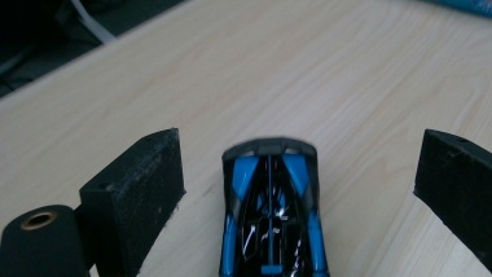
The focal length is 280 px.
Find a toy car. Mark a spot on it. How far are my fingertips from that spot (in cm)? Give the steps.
Where the fingertips would meet: at (298, 141), depth ≈ 11.4 cm
Toy car: at (273, 242), depth ≈ 16.3 cm
Forward = object depth - fingertip depth = 16.3 - 11.4 = 4.9 cm
Right of the fingertips ≈ -1.0 cm
Down from the fingertips ≈ 6.2 cm
Distance = √(forward² + right² + down²) = √(4.9² + (-1.0)² + 6.2²) = 8.0 cm
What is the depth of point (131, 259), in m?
0.065
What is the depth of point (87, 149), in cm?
25.8
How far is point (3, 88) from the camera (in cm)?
139.9
